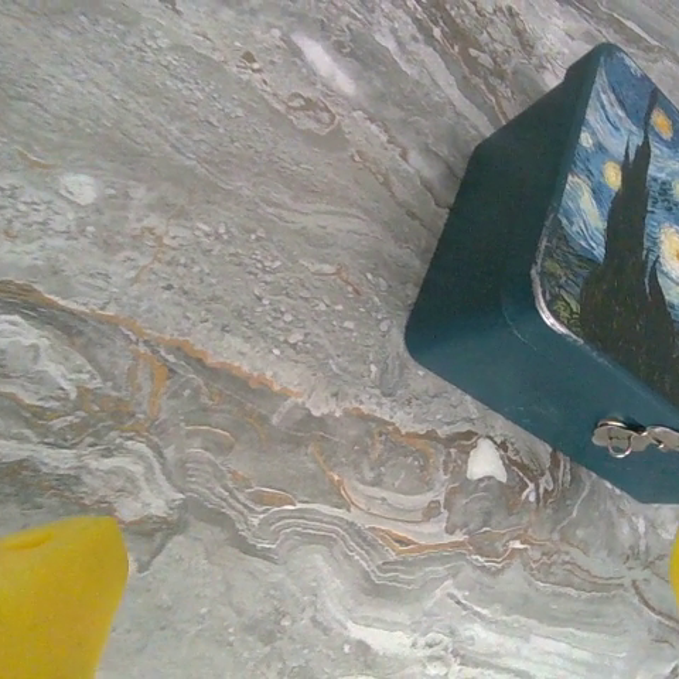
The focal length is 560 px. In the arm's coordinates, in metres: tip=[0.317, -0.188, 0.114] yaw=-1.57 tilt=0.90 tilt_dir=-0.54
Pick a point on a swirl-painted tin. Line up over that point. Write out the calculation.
Swirl-painted tin: pixel (637, 283)
Spot straight below the gripper: (225, 528)
Error right in the picture ≈ 0.110 m
Error up in the picture ≈ 0.080 m
Picture right, in the arm's axes = (cos(yaw), sin(yaw)) = (cos(-1.57), sin(-1.57)) = (0.001, -1.000)
Picture up, in the arm's axes = (-sin(yaw), cos(yaw)) = (1.000, 0.001)
Move = error right × picture right + error up × picture up = 0.110 × (0.001, -1.000) + 0.080 × (1.000, 0.001) = (0.080, -0.110) m
Goal = tip + move = (0.317, -0.188) + (0.080, -0.110) = (0.397, -0.298) m
Length of the move = √(0.080² + (-0.110)²) = 0.136 m
Lined up already (within 0.02 m)? 0.136 ≥ 0.02, so no
